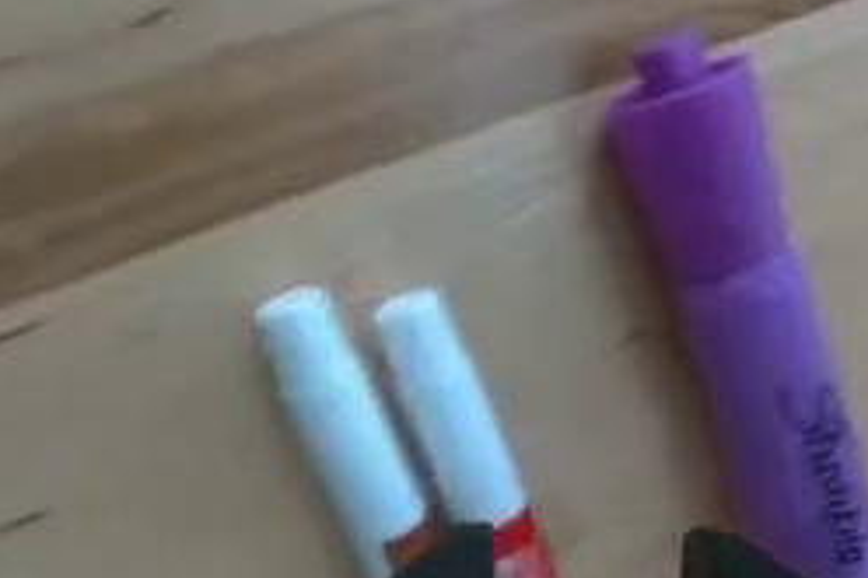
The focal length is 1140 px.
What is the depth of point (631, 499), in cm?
16.0
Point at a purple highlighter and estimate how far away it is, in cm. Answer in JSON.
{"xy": [684, 117], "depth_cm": 13.7}
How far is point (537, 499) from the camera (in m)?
0.155
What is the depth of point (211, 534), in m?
0.140
